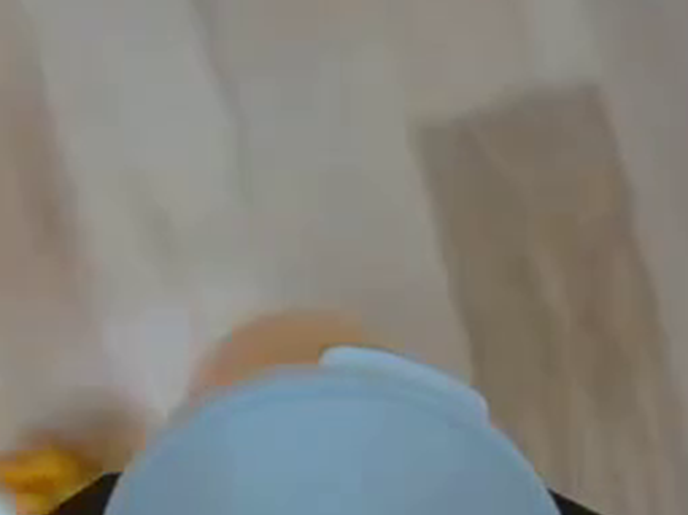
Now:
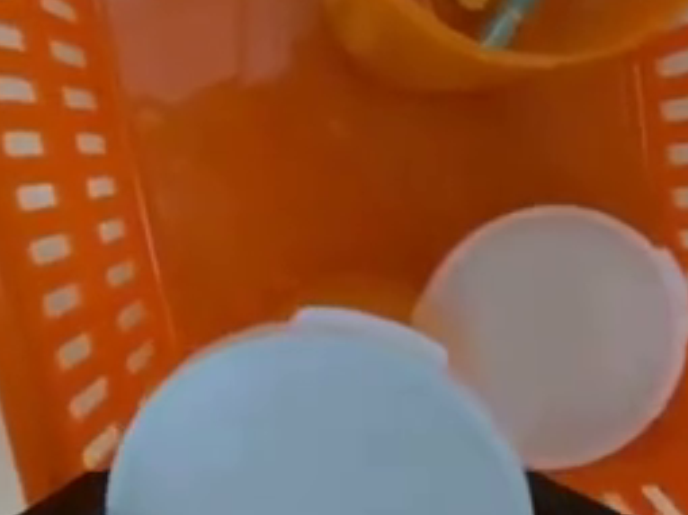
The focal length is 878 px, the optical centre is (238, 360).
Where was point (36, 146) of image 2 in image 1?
out of view
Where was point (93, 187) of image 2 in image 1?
out of view
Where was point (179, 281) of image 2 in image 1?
out of view
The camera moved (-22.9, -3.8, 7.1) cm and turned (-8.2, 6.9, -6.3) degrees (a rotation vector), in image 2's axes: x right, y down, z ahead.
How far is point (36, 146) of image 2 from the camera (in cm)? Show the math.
Match in image 1: out of view, so can't triangulate
Depth by eye ≈ 11.3 cm
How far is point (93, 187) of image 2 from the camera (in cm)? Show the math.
Match in image 1: out of view, so can't triangulate
Depth by eye ≈ 13.1 cm
